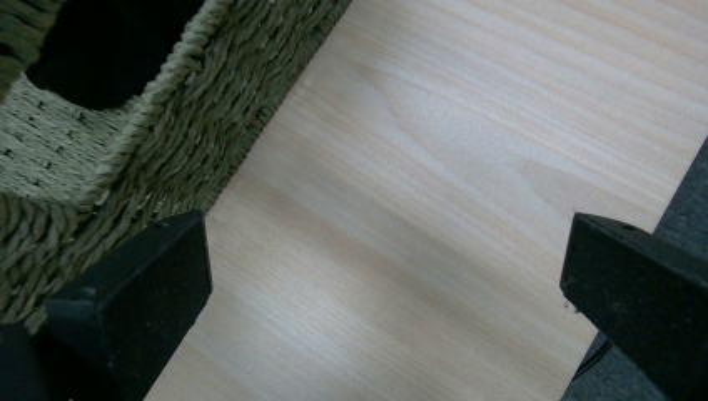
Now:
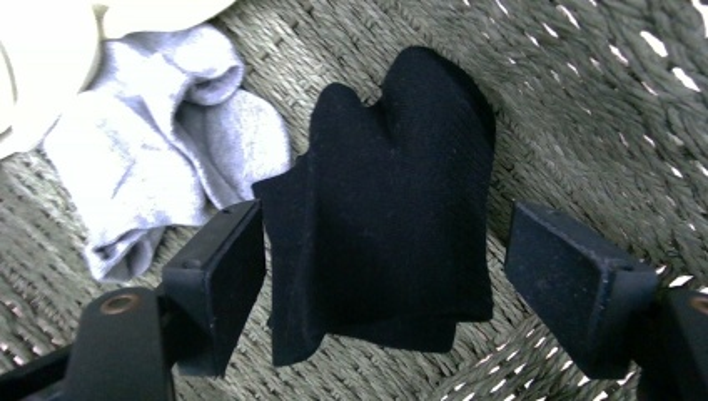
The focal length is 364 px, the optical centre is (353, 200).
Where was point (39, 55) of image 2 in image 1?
out of view
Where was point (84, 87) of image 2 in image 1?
out of view
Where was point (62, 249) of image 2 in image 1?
out of view
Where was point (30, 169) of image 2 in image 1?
out of view
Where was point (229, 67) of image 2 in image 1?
out of view
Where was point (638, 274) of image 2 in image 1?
on the gripper
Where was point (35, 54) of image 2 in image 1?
out of view
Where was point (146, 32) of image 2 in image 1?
out of view
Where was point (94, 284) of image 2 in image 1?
out of view
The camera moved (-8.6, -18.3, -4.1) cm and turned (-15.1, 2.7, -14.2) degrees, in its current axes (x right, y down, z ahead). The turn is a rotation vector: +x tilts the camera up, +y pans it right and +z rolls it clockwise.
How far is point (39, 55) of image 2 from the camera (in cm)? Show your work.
Match in image 1: out of view, so can't triangulate
Depth: about 17.5 cm
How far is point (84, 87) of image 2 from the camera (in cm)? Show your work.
Match in image 1: out of view, so can't triangulate
Depth: about 16.1 cm
